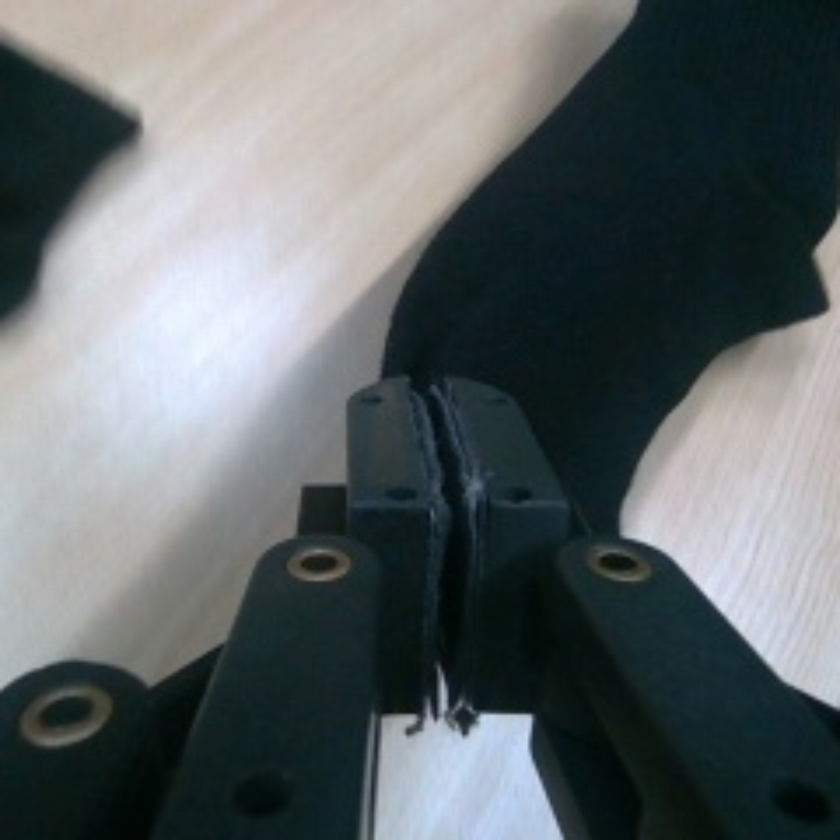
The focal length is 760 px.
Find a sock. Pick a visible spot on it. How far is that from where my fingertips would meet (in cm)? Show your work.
Where the fingertips would meet: at (418, 471), depth ≈ 11.4 cm
Sock: at (617, 257), depth ≈ 18.6 cm
Forward = object depth - fingertip depth = 18.6 - 11.4 = 7.2 cm
Right of the fingertips ≈ 5.5 cm
Down from the fingertips ≈ -4.8 cm
Distance = √(forward² + right² + down²) = √(7.2² + 5.5² + (-4.8)²) = 10.3 cm
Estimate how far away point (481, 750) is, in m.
0.146
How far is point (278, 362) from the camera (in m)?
0.182
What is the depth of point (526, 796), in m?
0.143
